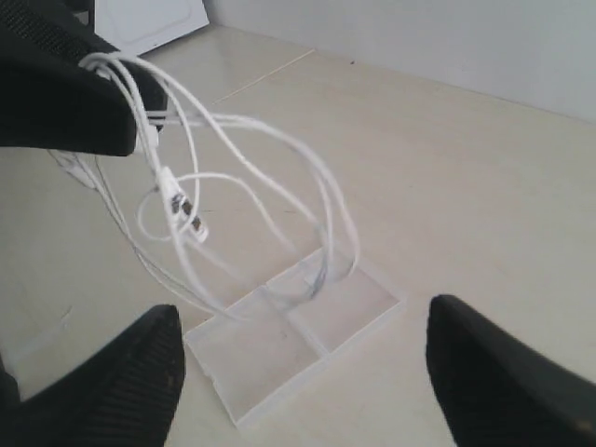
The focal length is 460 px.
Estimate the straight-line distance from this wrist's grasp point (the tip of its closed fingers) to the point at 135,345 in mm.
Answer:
44

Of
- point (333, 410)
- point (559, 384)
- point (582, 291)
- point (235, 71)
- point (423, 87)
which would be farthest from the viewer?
point (235, 71)

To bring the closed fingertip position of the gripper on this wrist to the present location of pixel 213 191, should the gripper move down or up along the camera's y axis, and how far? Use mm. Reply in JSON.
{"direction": "up", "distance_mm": 54}

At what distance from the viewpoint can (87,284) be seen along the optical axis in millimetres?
567

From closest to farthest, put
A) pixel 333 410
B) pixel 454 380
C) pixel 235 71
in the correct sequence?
pixel 454 380, pixel 333 410, pixel 235 71

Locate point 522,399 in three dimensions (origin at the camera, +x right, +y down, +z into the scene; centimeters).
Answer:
(3.6, 3.1, 7.4)

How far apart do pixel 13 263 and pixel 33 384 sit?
8.71 inches

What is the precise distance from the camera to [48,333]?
51.7cm

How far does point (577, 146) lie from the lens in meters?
0.60

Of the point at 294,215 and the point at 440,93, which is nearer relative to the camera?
the point at 294,215

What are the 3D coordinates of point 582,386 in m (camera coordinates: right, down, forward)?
(0.046, 0.029, 0.075)

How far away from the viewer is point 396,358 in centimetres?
41.7

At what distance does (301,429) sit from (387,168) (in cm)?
36.9

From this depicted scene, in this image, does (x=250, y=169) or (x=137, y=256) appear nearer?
(x=137, y=256)

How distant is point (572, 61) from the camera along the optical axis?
60.1 centimetres

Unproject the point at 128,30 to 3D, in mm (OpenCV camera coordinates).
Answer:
(-408, -427, 1130)

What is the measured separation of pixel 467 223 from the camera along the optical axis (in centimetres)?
53.1

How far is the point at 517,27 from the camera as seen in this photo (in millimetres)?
632

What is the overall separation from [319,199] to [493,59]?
1.125ft

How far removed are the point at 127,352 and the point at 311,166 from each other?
0.57m

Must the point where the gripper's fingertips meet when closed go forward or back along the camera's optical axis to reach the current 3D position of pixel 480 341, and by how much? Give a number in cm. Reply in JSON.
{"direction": "back", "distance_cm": 2.9}

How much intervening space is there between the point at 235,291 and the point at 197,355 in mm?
82

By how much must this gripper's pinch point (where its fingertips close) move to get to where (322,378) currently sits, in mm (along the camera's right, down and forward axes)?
(22, 122, 295)

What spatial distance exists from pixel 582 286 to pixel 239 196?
16.46 inches

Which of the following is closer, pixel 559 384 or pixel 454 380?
pixel 559 384

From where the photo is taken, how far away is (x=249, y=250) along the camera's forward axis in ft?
1.83

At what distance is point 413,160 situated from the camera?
2.097 feet
